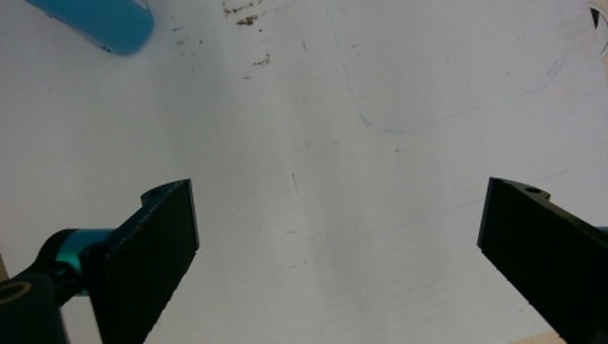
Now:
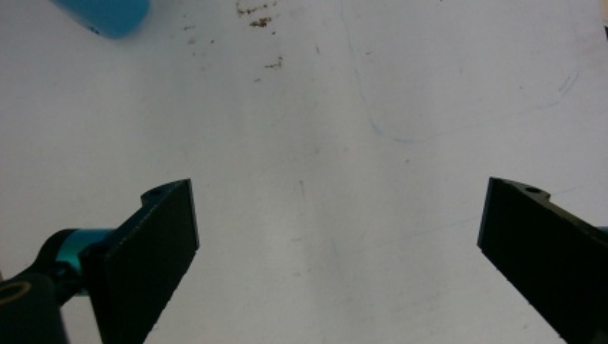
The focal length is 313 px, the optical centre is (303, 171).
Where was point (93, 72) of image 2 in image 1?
[87, 77]
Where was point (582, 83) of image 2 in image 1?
[570, 67]
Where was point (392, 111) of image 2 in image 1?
[380, 102]
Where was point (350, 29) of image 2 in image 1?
[335, 23]
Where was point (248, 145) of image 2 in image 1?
[240, 141]
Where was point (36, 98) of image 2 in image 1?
[33, 104]
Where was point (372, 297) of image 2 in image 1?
[367, 286]
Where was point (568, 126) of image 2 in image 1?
[557, 110]
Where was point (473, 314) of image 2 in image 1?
[469, 300]
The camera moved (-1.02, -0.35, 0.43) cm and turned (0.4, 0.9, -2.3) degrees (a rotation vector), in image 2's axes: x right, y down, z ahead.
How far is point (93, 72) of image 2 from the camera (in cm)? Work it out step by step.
Same point in image 1: (87, 77)
Lens distortion: small
With the camera's turn undone = (87, 77) rotated by (-0.4, -0.9, 2.3) degrees = (84, 70)
Shift in x = 84 - 93 = -9 px, too small to triangulate
Estimated depth ≈ 23.1 cm
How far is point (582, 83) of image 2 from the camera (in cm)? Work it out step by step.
Same point in image 1: (570, 67)
Lens distortion: small
With the camera's turn undone = (570, 67) rotated by (-0.4, -0.9, 2.3) degrees = (565, 81)
Shift in x = 565 - 582 = -17 px
Pixels from centre = 565 - 303 = 262 px
Depth = (focal length × move right - pixels from centre × move ahead) / shift = (313 × (-1.02) - 262 × 0.43) / (-17) = (-319.26 - 112.66) / (-17) = -431.92 / (-17) = 25.4 cm
